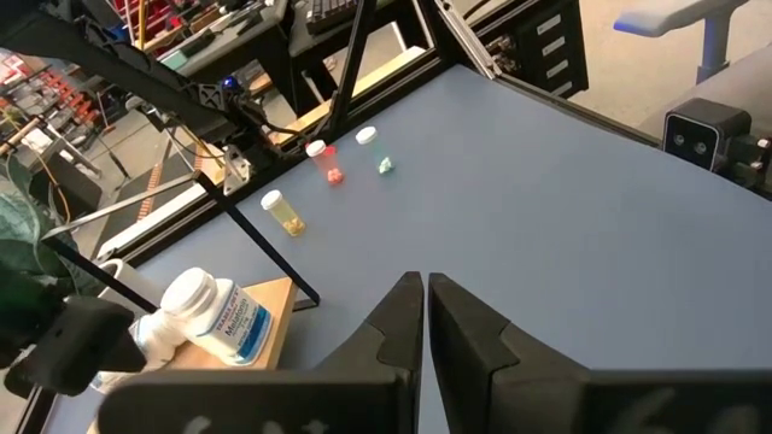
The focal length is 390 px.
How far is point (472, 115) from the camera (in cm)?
53.3
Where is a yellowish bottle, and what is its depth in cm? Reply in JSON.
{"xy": [274, 204], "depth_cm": 48.0}
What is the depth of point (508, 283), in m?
0.333
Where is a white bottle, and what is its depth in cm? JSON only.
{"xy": [223, 320], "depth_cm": 30.5}
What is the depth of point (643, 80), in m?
1.604
